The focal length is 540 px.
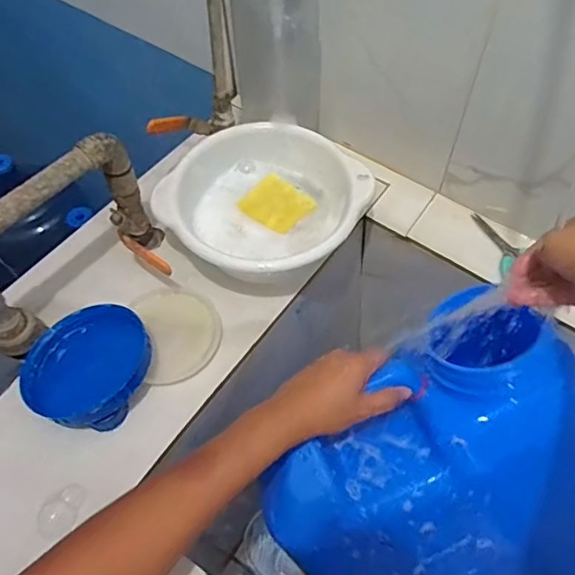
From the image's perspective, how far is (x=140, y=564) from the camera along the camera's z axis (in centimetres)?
36.1

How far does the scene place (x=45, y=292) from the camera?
24.53 inches

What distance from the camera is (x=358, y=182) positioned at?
58.4 cm

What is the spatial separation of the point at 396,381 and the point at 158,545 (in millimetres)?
243

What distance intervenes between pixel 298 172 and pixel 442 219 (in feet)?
0.615

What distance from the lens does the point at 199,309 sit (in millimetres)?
597

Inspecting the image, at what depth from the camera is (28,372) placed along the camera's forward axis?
555mm

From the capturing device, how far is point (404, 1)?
57.9 centimetres

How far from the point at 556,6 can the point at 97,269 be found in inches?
21.06

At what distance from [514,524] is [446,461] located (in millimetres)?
127

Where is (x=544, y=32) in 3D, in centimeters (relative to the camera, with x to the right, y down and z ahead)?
(22.7, -22.5, 46.0)

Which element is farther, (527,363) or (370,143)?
(370,143)

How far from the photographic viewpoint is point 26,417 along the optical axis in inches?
21.85

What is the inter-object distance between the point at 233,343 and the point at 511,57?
0.393 meters

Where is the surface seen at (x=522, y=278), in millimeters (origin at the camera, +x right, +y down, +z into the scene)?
(200, -8, 445)

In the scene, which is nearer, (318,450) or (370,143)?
(318,450)

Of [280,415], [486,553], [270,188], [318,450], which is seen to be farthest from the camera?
[270,188]

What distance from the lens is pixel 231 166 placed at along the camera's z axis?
66.3 cm

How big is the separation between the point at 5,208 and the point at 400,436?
1.342ft

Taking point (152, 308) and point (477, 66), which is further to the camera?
point (152, 308)

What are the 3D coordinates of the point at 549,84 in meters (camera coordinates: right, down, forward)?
(0.246, -0.190, 0.488)

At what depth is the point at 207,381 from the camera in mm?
554

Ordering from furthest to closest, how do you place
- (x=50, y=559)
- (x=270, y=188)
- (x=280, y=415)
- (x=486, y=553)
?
(x=270, y=188) → (x=486, y=553) → (x=280, y=415) → (x=50, y=559)
